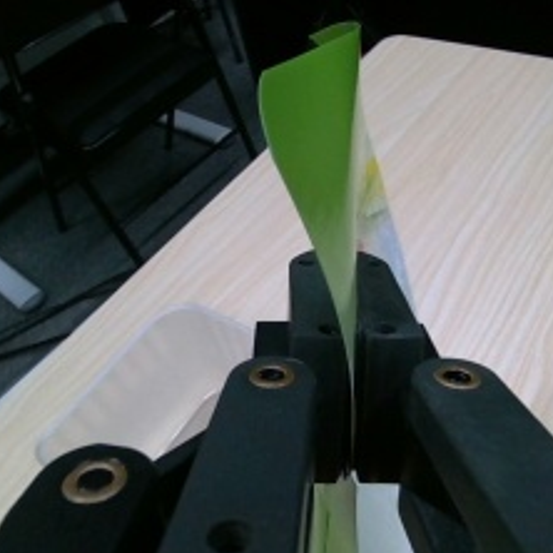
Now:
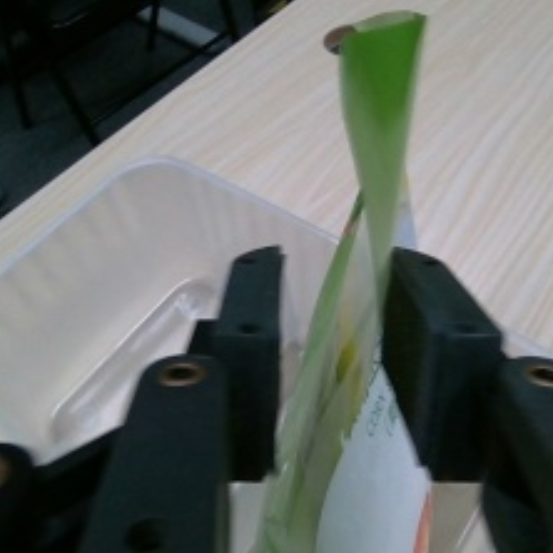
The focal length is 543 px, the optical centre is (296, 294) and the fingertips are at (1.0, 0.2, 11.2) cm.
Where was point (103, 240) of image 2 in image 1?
[144, 372]
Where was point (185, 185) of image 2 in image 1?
[206, 325]
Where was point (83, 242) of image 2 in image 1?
[129, 377]
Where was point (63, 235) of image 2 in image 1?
[114, 374]
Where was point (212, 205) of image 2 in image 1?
[228, 337]
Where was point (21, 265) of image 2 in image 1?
[84, 403]
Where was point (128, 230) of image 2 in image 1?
[163, 360]
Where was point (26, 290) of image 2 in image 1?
[88, 419]
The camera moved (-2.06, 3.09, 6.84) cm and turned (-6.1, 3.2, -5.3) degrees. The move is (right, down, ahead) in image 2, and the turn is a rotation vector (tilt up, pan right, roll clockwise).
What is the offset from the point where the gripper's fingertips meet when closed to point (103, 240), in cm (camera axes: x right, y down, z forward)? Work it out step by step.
In image 1: (144, 372)
Lens distortion: small
Without the rotation = (144, 372) rotated by (6.1, -3.2, 5.3) degrees = (108, 299)
Disparity in y = 299 - 240 = 59 px
Pixels from centre = 299 - 294 = 5 px
Depth = (focal length * move down - pixels from centre * move ahead) / disparity = (543 * 3.09 - 5 * 6.84) / 59 = (1677.87 - 34.2) / 59 = 1643.67 / 59 = 27.9 cm
Right of the camera = (x - centre x) * depth / focal length = (103 - 296) * 27.9 / 543 = -9.9 cm
Down from the camera = (y - centre y) * depth / focal length = (240 - 294) * 27.9 / 543 = -2.8 cm
Offset = (right, down, depth) - fingertips = (-9.9, -2.8, 27.9) - (1.0, 0.2, 11.2) = (-10.9, -3.0, 16.7) cm
Is that point where the fingertips would close? no
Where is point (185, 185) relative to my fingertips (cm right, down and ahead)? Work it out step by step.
In image 1: (206, 325)
Lens distortion: small
Without the rotation = (206, 325) rotated by (6.1, -3.2, 5.3) degrees = (175, 257)
Disparity in y = 257 - 185 = 72 px
Pixels from centre = 257 - 294 = -37 px
Depth = (focal length * move down - pixels from centre * move ahead) / disparity = (543 * 3.09 - (-37) * 6.84) / 72 = (1677.87 - (-253.08)) / 72 = 1930.95 / 72 = 26.8 cm
Right of the camera = (x - centre x) * depth / focal length = (185 - 296) * 26.8 / 543 = -5.5 cm
Down from the camera = (y - centre y) * depth / focal length = (185 - 294) * 26.8 / 543 = -5.4 cm
Offset = (right, down, depth) - fingertips = (-5.5, -5.4, 26.8) - (1.0, 0.2, 11.2) = (-6.5, -5.6, 15.6) cm
Is that point where the fingertips would close? no
